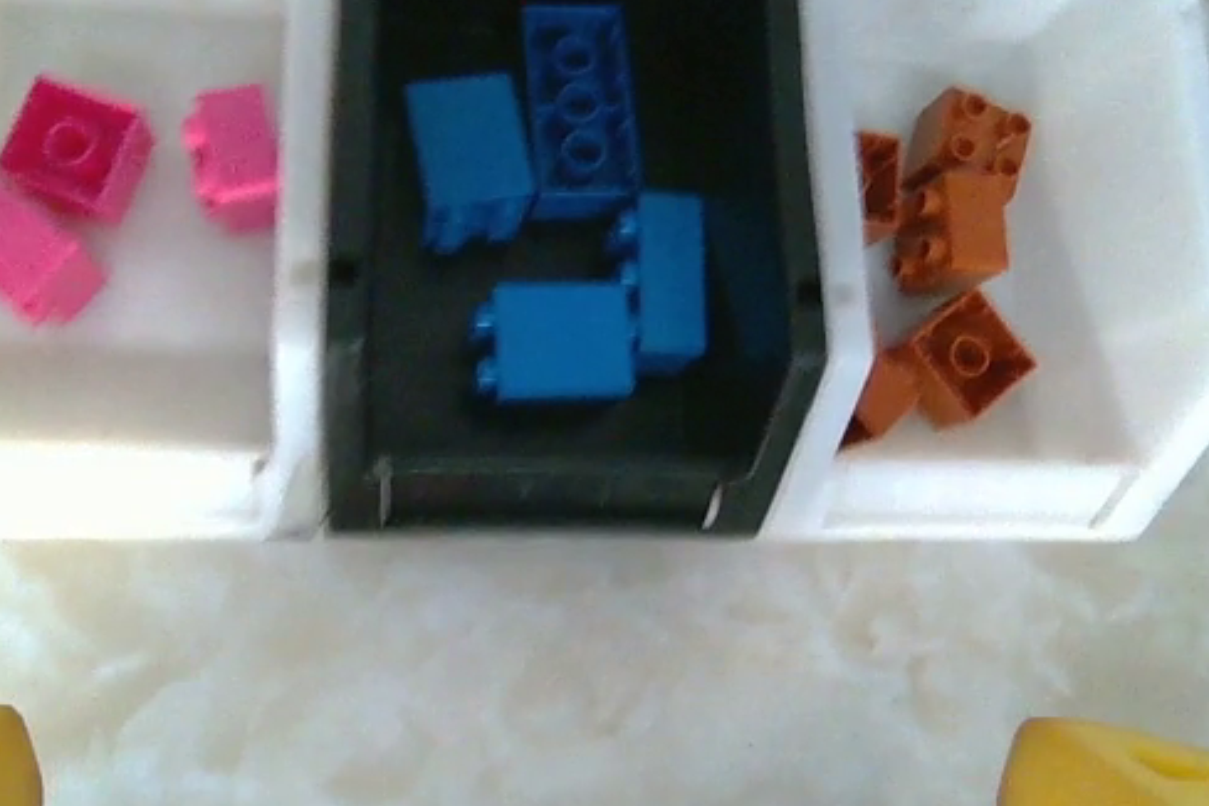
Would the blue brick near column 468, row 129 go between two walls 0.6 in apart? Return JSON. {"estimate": false}
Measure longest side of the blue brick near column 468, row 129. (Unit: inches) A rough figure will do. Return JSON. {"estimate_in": 2}
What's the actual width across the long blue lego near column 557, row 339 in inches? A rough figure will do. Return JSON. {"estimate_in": 2}
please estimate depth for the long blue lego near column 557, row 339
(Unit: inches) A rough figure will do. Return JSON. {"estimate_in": 11}
